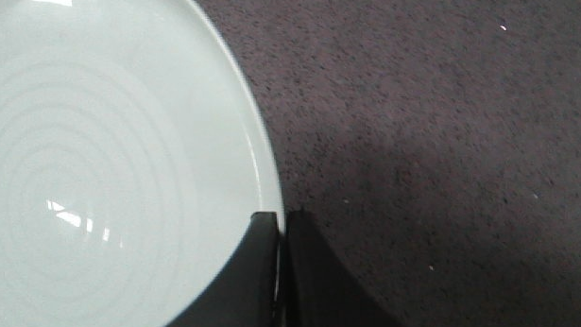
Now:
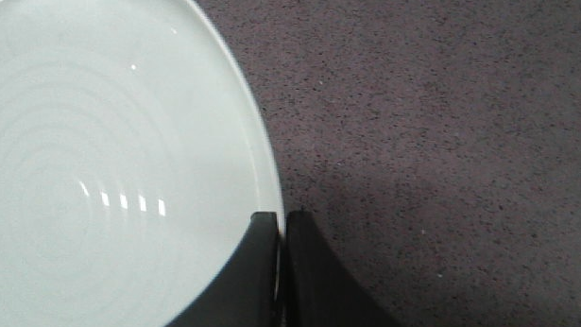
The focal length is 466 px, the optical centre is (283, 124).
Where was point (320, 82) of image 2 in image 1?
[329, 60]
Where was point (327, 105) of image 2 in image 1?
[334, 86]
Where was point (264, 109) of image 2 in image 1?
[269, 88]
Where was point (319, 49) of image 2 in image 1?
[332, 24]
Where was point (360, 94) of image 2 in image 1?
[370, 76]
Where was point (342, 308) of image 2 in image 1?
on the gripper
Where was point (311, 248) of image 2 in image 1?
on the gripper
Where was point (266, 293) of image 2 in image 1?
on the gripper
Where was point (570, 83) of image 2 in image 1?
out of view
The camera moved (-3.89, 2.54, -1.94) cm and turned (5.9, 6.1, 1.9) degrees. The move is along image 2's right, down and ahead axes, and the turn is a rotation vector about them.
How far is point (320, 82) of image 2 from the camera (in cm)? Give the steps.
In image 1: (329, 60)
Lens distortion: small
Corrected for the turn = (329, 60) rotated by (-5.9, -6.1, -1.9) degrees = (278, 108)
Disparity in x = 278 - 320 = -42 px
Pixels from centre = 278 - 283 = -5 px
Depth = (focal length * move right - pixels from centre * move ahead) / disparity = (466 * (-3.89) - (-5) * (-1.94)) / (-42) = (-1812.74 - 9.7) / (-42) = -1822.44 / (-42) = 43.4 cm
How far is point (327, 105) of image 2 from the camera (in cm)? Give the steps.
In image 1: (334, 86)
Lens distortion: small
Corrected for the turn = (334, 86) rotated by (-5.9, -6.1, -1.9) degrees = (284, 133)
Disparity in x = 284 - 327 = -43 px
Pixels from centre = 284 - 283 = 1 px
Depth = (focal length * move right - pixels from centre * move ahead) / disparity = (466 * (-3.89) - 1 * (-1.94)) / (-43) = (-1812.74 - (-1.94)) / (-43) = -1810.8 / (-43) = 42.1 cm
